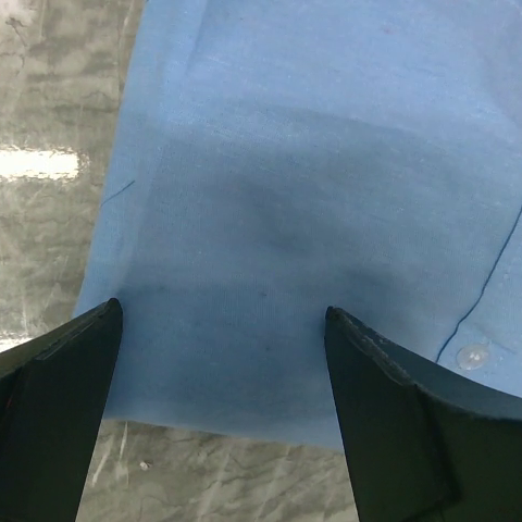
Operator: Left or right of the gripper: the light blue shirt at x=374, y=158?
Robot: Pretty sure it's right.
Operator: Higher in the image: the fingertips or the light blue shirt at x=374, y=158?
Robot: In the image, the light blue shirt at x=374, y=158 appears higher than the fingertips.
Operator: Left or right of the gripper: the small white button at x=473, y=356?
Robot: Pretty sure it's right.
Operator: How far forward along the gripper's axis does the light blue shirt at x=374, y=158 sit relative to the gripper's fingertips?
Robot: The light blue shirt at x=374, y=158 is 5.2 centimeters ahead.
